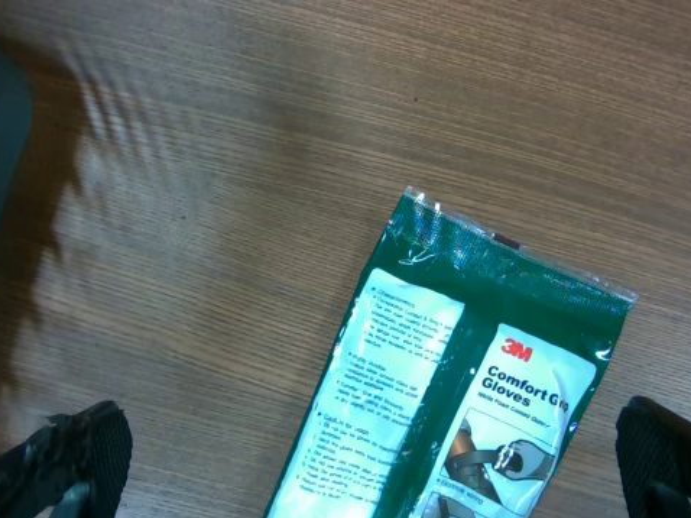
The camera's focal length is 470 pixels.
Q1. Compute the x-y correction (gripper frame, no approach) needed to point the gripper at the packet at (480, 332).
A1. Right by 2.2 inches and down by 2.6 inches.

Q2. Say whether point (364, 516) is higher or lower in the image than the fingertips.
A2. Lower.

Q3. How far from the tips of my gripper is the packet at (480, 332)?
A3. About 6.2 inches.

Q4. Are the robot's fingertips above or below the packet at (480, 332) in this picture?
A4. Below.

